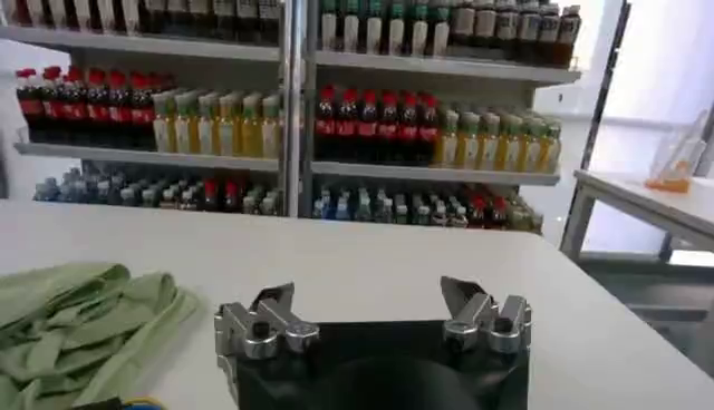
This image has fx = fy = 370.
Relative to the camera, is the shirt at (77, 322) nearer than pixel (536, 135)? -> Yes
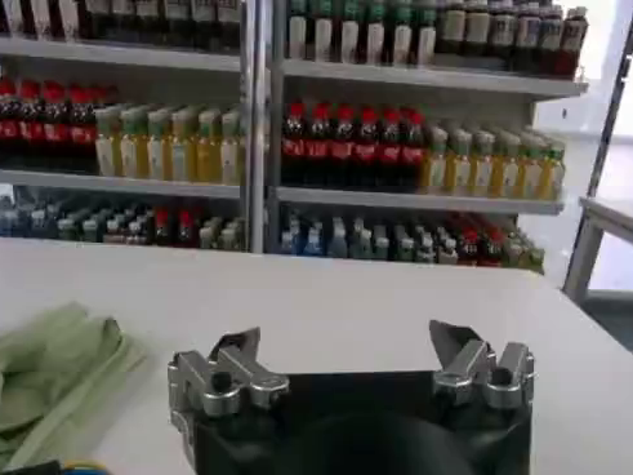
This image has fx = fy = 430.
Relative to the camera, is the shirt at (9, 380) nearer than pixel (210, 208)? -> Yes
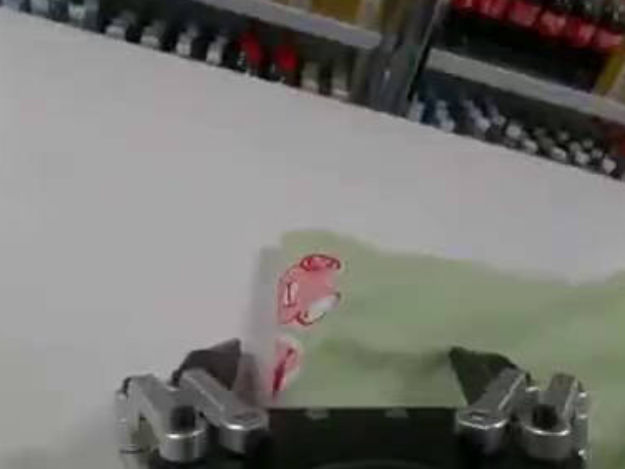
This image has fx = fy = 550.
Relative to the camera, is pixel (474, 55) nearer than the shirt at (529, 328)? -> No
